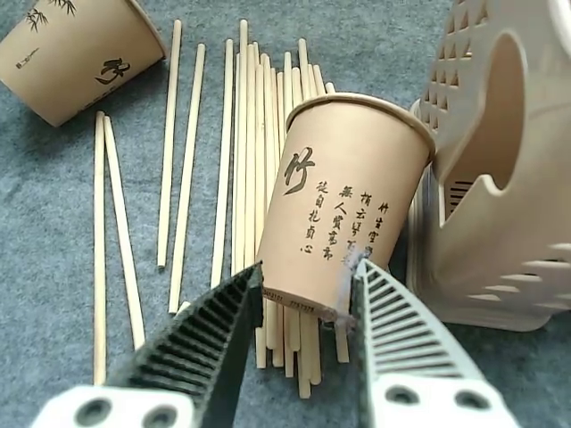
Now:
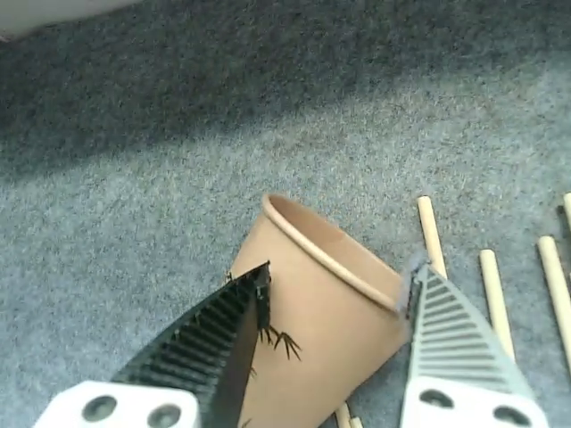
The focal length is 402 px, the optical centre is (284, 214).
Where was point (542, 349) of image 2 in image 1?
[216, 89]
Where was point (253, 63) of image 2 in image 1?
out of view
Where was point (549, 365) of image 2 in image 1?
[217, 95]
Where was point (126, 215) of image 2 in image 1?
out of view
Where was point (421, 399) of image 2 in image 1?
on the gripper
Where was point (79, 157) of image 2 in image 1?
out of view
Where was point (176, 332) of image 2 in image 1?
on the gripper
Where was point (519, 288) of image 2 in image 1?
[214, 64]
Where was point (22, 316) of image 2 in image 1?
out of view
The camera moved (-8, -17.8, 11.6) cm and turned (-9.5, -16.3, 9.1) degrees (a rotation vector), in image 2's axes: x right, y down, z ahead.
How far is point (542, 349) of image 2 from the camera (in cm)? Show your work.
In image 1: (216, 89)
Lens distortion: small
Corrected for the turn = (216, 89) rotated by (9.5, 16.3, -9.1) degrees = (305, 18)
Parallax in y = 18 - 349 = -331 px
Pixels from centre = 18 - 214 = -196 px
Depth = (focal length · move down - pixels from centre · move ahead) / parallax = (402 · (-17.8) - (-196) · 11.6) / (-331) = (-7155.6 - (-2273.6)) / (-331) = -4882 / (-331) = 14.7 cm
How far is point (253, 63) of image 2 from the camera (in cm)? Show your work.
In image 1: out of view, so can't triangulate
Depth ≈ 22.9 cm
